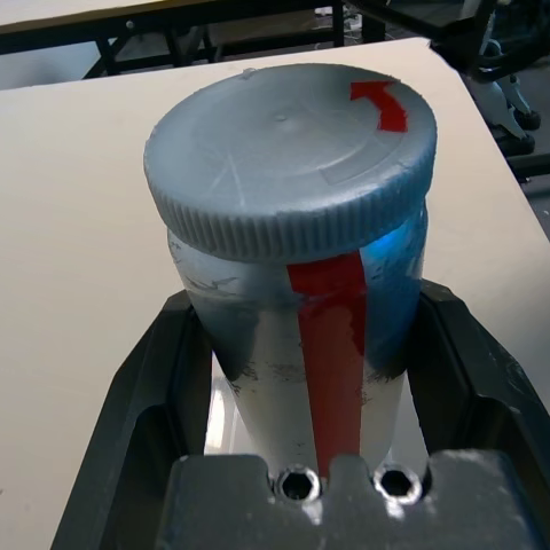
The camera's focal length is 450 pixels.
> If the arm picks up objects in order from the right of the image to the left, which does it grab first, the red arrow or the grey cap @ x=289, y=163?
the red arrow
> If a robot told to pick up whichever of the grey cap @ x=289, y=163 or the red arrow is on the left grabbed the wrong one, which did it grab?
the red arrow
